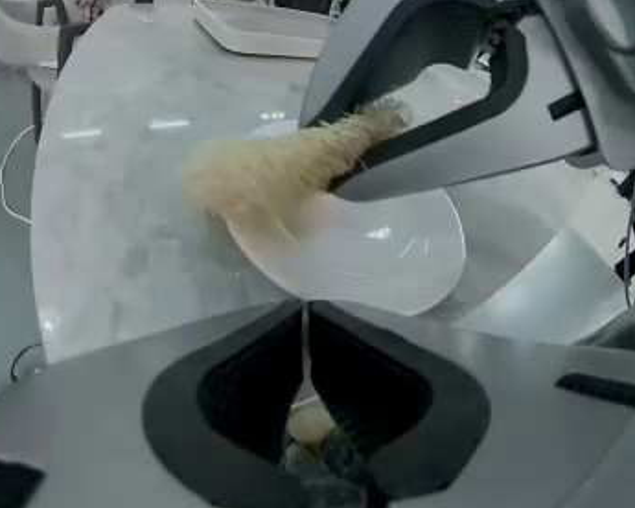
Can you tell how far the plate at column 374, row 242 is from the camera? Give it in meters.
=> ~0.160 m
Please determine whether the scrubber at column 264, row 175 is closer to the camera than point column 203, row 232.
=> Yes
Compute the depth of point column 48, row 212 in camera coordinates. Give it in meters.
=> ~0.104 m
